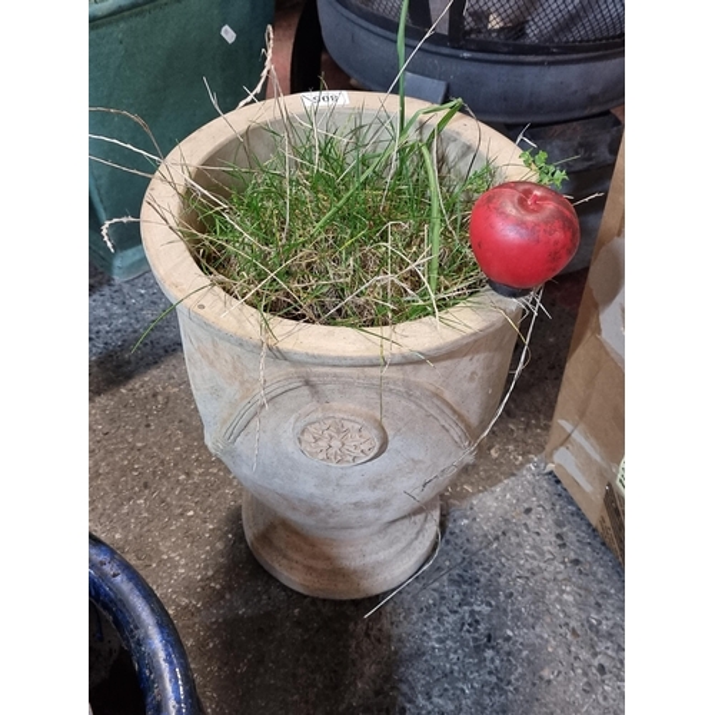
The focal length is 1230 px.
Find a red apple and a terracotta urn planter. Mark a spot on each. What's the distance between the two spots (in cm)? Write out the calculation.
Red apple: at (522, 235), depth ≈ 101.1 cm
Terracotta urn planter: at (331, 388), depth ≈ 109.4 cm
Difference in the image plane ≈ 20.4 cm
Depth difference = 109.4 − 101.1 = 8.3 cm
Distance = √(difference in the image plane² + depth difference²) = √(20.4² + 8.3²) = 22.0 cm
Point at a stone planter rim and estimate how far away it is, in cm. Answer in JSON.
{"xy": [283, 329], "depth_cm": 106.5}
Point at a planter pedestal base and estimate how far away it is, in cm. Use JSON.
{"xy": [339, 551], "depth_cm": 141.0}
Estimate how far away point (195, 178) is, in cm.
120.6
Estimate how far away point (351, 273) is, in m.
1.170
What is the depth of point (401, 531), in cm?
143.4
